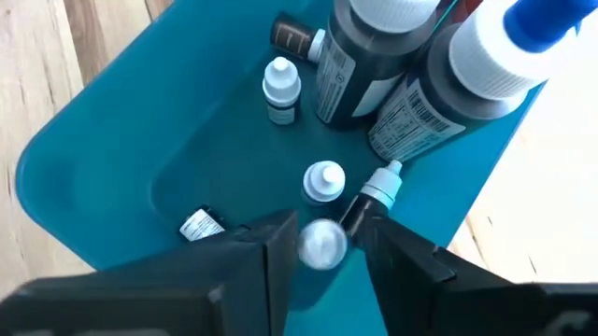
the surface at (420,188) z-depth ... 13.9 centimetres
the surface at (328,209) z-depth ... 16.0 centimetres
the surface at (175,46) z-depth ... 12.3 centimetres
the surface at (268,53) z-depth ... 17.4 centimetres
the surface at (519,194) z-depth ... 17.0 centimetres
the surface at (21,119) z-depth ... 16.2 centimetres
